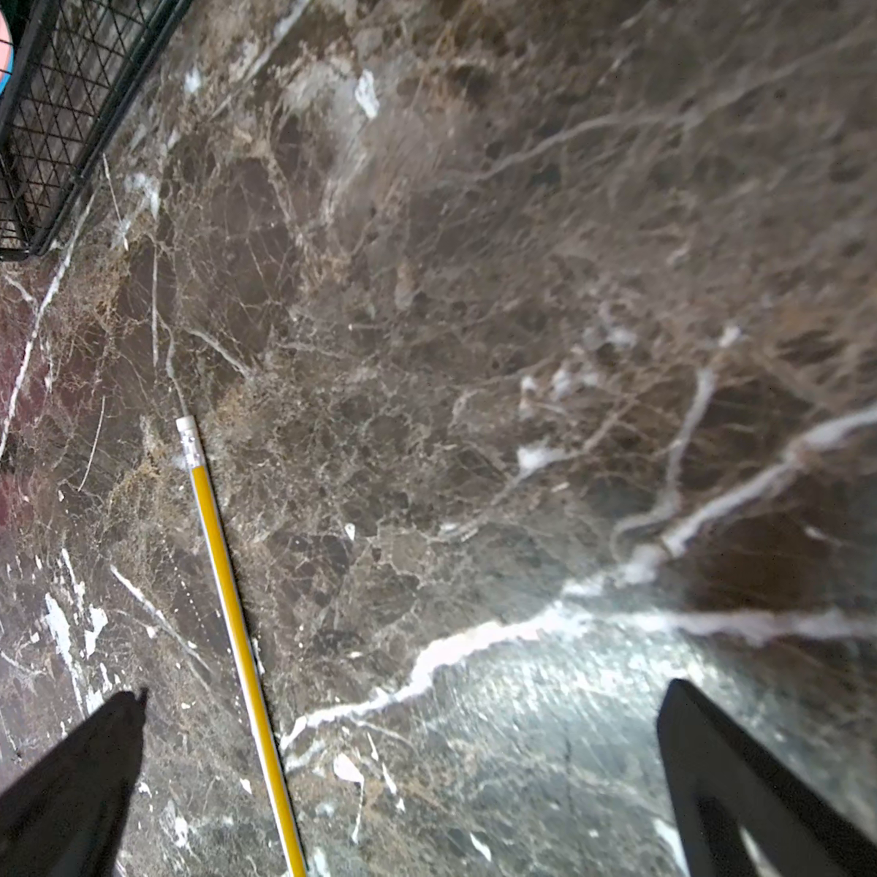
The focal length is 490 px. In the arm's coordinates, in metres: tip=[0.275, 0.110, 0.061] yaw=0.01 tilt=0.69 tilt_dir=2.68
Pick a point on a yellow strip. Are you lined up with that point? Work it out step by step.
Yellow strip: at (232, 607)
Where the gripper would land if lowered vertically: (505, 610)
Gap right in the image ≈ -0.111 m
Gap up in the image ≈ -0.032 m
Image right, in the arm's axes = (cos(yaw), sin(yaw)) = (cos(0.01), sin(0.01)) = (1.000, 0.010)
Image up, in the arm's axes = (-sin(yaw), cos(yaw)) = (-0.010, 1.000)
Move = gap right × image right + gap up × image up = -0.111 × (1.000, 0.010) + (-0.032) × (-0.010, 1.000) = (-0.111, -0.033) m
Goal = tip + move = (0.275, 0.110) + (-0.111, -0.033) = (0.164, 0.077) m
Distance to move = √((-0.111)² + (-0.033)²) = 0.116 m
Lined up (within 0.02 m)? 0.116 ≥ 0.02, so no
